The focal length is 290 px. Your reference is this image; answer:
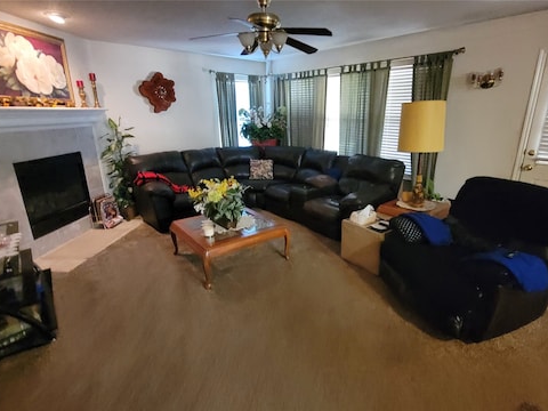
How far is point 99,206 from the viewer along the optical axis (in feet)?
13.0

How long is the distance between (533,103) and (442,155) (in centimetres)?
99

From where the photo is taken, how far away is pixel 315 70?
4735 millimetres

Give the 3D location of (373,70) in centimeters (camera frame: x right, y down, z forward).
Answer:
(138, -185, 393)

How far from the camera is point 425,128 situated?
8.11ft

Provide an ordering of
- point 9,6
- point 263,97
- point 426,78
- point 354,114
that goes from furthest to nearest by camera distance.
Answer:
point 263,97 → point 354,114 → point 426,78 → point 9,6

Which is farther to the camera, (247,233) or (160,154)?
(160,154)

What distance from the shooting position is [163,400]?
1617 mm

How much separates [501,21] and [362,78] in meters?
1.64

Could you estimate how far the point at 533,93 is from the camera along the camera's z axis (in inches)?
107

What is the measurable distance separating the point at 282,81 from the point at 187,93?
1665mm

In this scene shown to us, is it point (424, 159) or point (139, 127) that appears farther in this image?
point (139, 127)

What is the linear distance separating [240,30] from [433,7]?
208 centimetres

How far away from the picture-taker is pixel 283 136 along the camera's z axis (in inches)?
212

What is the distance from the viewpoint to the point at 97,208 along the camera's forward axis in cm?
398

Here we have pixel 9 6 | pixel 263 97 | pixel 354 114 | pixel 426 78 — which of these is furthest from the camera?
pixel 263 97

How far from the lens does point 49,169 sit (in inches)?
138

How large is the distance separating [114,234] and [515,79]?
4848mm

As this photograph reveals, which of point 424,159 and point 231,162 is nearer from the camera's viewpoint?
point 424,159

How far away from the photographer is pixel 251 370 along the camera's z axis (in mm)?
1760

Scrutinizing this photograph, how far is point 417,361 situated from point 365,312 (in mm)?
513

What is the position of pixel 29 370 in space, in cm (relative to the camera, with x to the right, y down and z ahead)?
(-145, 98, 186)

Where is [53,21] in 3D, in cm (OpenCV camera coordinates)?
(-221, -186, 312)
